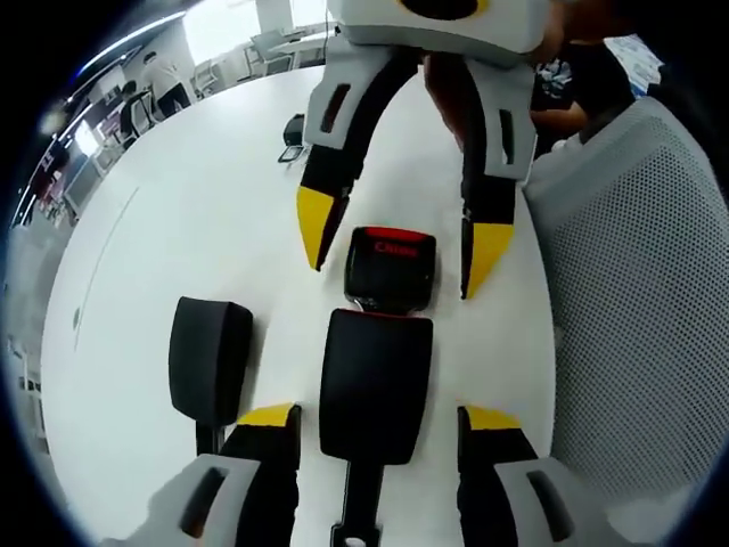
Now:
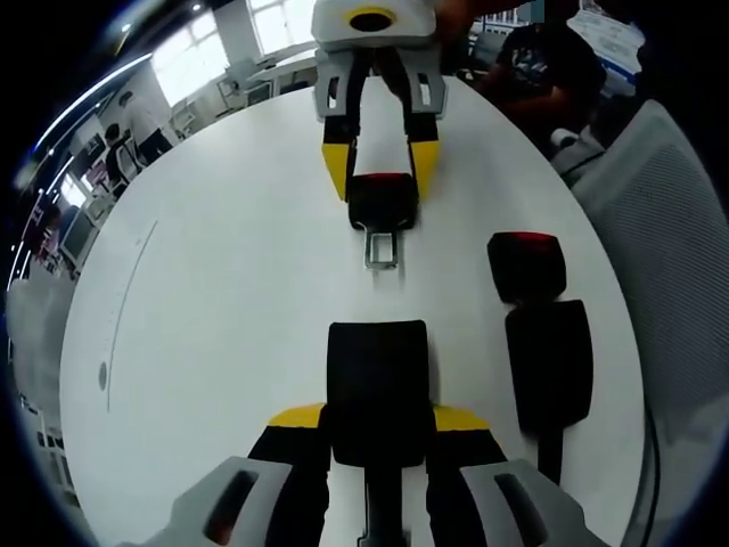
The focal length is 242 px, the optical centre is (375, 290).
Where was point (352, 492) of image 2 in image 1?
[191, 435]
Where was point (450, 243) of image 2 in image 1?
hidden
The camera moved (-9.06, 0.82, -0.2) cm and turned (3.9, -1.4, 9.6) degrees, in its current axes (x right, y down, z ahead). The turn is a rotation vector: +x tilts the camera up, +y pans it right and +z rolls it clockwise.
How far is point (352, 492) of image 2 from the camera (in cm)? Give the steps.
In image 1: (191, 435)
Lens distortion: too large to triangulate
Depth by eye ≈ 10.3 cm
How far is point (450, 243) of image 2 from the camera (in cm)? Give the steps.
In image 1: hidden, so can't triangulate
Depth by eye ≈ 16.8 cm
